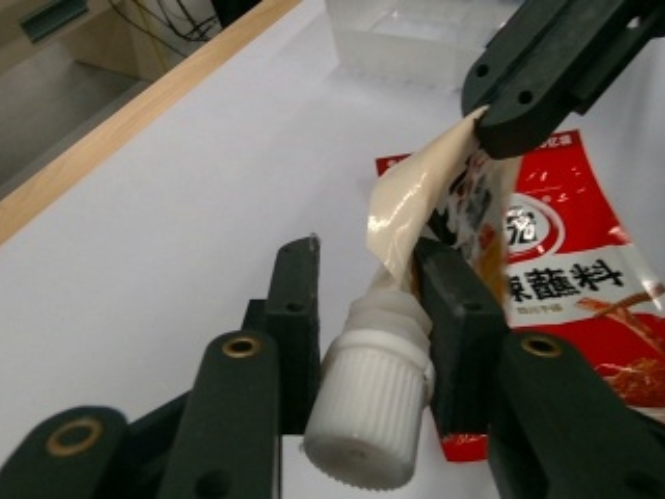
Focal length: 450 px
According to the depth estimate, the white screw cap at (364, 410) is 71 mm from the camera.
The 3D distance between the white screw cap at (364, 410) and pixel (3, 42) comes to 1535 mm.
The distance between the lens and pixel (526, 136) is 111 mm.
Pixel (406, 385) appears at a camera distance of 76 mm.
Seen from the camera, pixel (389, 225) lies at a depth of 92 mm.
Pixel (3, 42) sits 1175 mm from the camera.
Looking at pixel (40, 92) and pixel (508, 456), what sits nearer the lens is pixel (508, 456).
